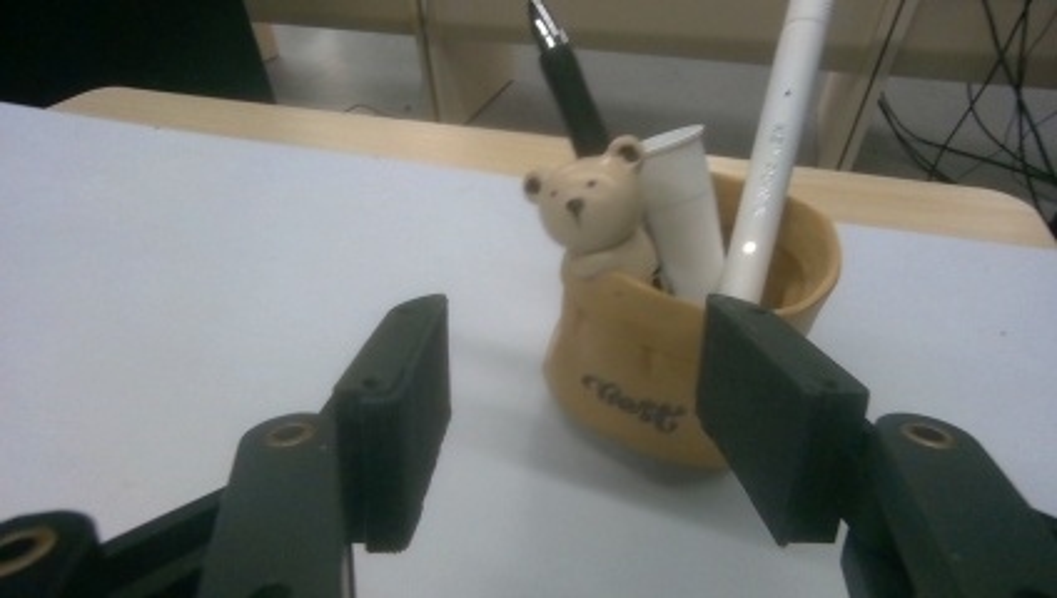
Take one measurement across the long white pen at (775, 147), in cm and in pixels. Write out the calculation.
True size ≈ 1.2 cm
Edge pixels: (754, 142), (795, 152)
Size in pixels = √((795 − 754)² + (152 − 142)²) = 42 px
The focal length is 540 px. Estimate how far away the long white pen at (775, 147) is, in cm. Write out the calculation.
Distance from the camera = focal length × true size ÷ size in pixels = 540 × 1.2 ÷ 42 = 15.4 cm
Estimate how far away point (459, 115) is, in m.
1.873
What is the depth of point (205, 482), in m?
0.193
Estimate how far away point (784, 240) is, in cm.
17.5
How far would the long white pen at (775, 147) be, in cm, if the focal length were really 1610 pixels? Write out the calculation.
Distance from the camera = focal length × true size ÷ size in pixels = 1610 × 1.2 ÷ 42 = 46.0 cm
